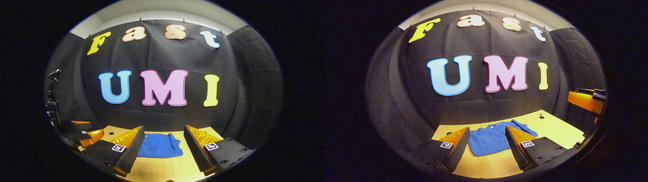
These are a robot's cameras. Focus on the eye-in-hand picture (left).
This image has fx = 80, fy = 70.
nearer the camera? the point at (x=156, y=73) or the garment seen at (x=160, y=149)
the garment seen at (x=160, y=149)
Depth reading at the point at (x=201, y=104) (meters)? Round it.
0.63 m
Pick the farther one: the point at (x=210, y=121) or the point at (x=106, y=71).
the point at (x=210, y=121)
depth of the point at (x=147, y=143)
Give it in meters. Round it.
0.50 m
